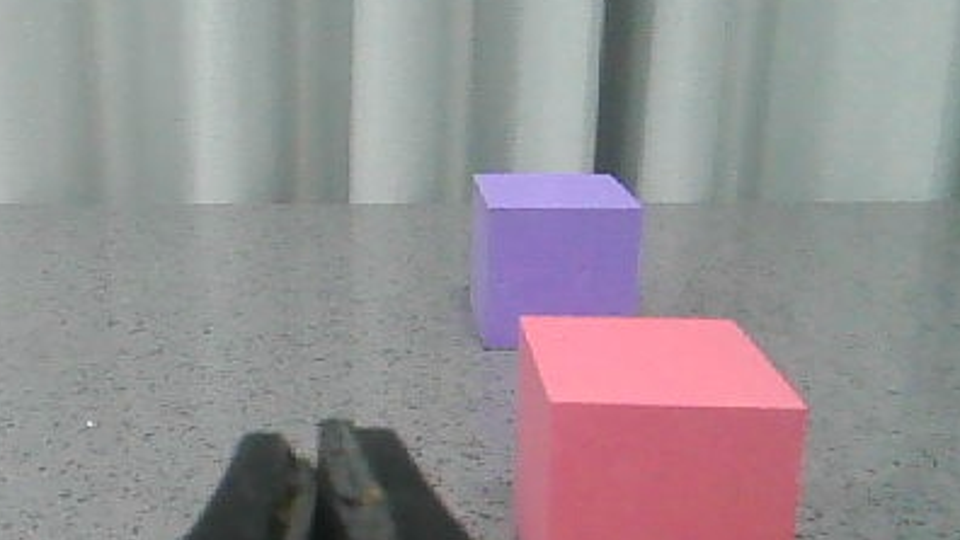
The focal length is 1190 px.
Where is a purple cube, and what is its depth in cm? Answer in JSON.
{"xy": [556, 233], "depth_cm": 46.8}
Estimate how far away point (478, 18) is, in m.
0.713
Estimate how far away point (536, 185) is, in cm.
50.1
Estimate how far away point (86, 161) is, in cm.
74.1
